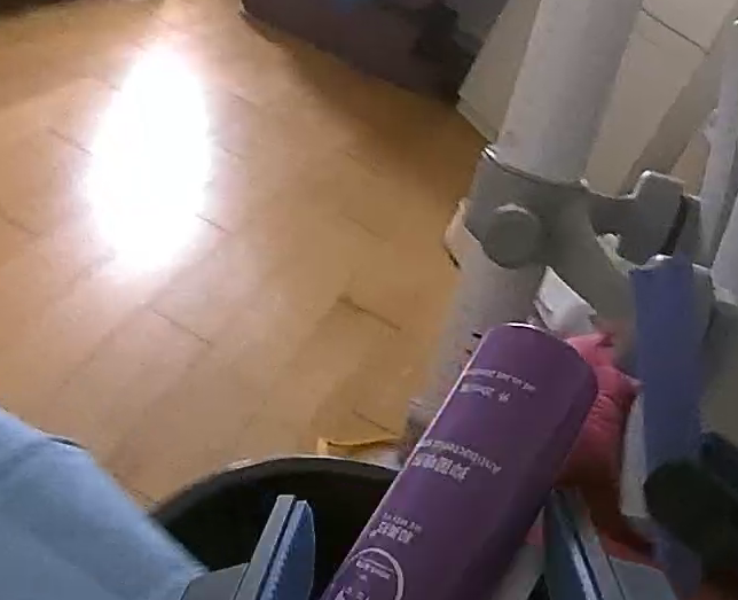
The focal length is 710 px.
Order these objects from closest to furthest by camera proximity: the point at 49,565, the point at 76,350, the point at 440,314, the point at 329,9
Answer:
the point at 49,565 → the point at 76,350 → the point at 440,314 → the point at 329,9

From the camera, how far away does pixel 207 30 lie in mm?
2226

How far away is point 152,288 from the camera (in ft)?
3.824

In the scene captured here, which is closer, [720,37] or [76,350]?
[76,350]

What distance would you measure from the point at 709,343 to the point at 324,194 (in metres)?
1.279

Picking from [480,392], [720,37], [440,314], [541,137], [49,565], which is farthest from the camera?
[720,37]

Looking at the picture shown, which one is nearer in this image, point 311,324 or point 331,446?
point 331,446

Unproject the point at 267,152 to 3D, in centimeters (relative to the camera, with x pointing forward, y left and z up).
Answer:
(171.3, 25.3, 36.6)

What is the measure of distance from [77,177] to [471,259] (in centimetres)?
98.1

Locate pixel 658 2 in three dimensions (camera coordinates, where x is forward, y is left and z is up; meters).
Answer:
(1.794, -0.817, 0.873)

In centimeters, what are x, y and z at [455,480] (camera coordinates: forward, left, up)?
(10.7, -1.3, -2.8)

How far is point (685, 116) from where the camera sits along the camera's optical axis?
5.913 ft

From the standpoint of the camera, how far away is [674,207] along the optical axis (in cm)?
63.7

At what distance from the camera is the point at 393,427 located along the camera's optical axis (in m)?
1.145

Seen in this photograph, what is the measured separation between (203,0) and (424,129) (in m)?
1.019

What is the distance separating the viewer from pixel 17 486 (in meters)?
0.201

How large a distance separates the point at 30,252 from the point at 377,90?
1578 mm

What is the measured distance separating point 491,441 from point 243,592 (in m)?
0.047

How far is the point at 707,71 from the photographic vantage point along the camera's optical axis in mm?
1718

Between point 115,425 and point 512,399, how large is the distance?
905mm

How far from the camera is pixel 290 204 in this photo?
1.562 m

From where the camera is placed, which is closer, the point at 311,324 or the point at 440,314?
the point at 311,324

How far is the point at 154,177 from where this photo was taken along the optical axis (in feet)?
4.684
